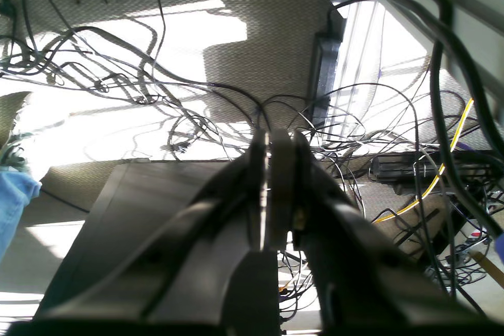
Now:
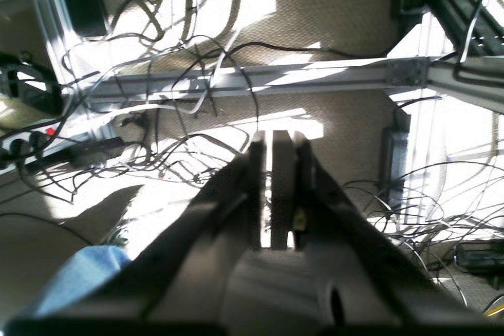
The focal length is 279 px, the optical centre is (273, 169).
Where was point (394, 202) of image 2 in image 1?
[318, 119]
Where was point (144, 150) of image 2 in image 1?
[17, 46]
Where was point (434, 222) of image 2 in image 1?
[356, 137]
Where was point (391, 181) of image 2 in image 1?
[316, 98]
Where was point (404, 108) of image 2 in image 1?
[339, 9]
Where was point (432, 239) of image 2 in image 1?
[353, 153]
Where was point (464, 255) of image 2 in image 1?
[378, 166]
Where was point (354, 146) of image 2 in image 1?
[282, 54]
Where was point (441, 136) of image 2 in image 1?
[376, 47]
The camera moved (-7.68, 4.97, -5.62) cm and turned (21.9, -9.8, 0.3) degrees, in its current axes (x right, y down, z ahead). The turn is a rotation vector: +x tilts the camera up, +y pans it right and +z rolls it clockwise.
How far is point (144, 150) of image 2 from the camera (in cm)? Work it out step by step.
Same point in image 1: (17, 46)
Lens distortion: too large to triangulate
Depth ≈ 81.5 cm
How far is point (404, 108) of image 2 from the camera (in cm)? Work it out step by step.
Same point in image 1: (339, 9)
Lens distortion: small
Without the rotation = (339, 9) rotated by (-21.9, 9.8, -0.3) degrees = (380, 125)
Shift in x = 380 − 404 = -24 px
Pixels from centre = 380 − 273 = 107 px
Depth = (focal length × move right − pixels from centre × move ahead) / shift = (279 × (-7.68) − 107 × (-5.62)) / (-24) = (-2142.72 − (-601.34)) / (-24) = -1541.38 / (-24) = 64.2 cm
